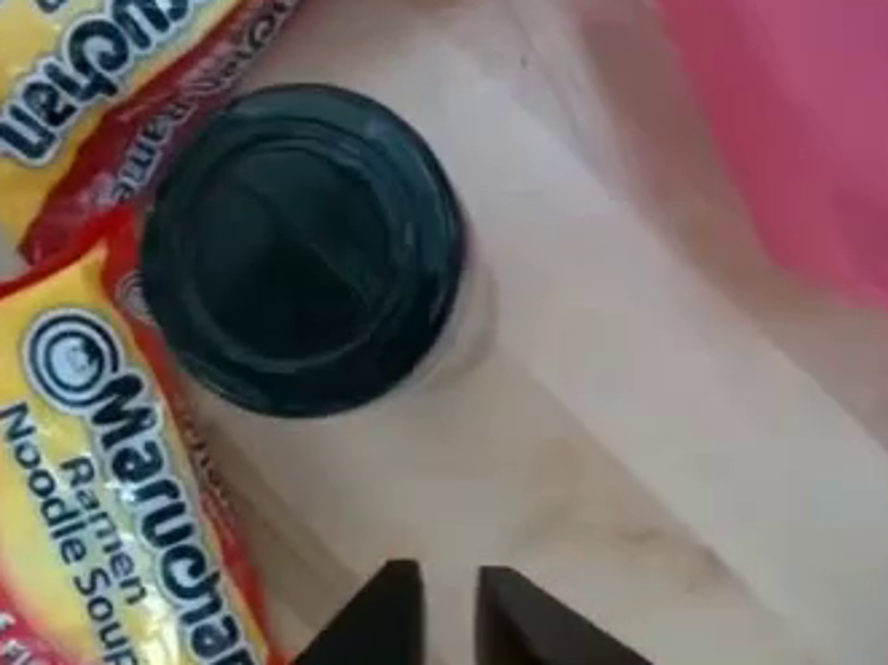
Would 'it's to the left of the black lid' be a correct hint for locating the beef noodle soup packet seen at (x=25, y=513) in this photo? Answer: yes
Under the convention that brightness falls off with distance from the lens in a depth image, which object shows up more dimly, the black lid or the beef noodle soup packet seen at (x=25, y=513)? Answer: the beef noodle soup packet
In the image, which direction should the black lid be nudged to increase its distance from the beef noodle soup packet seen at (x=25, y=513), right or left? Answer: right
Suppose a cable pulls the beef noodle soup packet seen at (x=25, y=513) and the black lid toward the lens at the same speed. Does the beef noodle soup packet seen at (x=25, y=513) arrive first? Answer: no
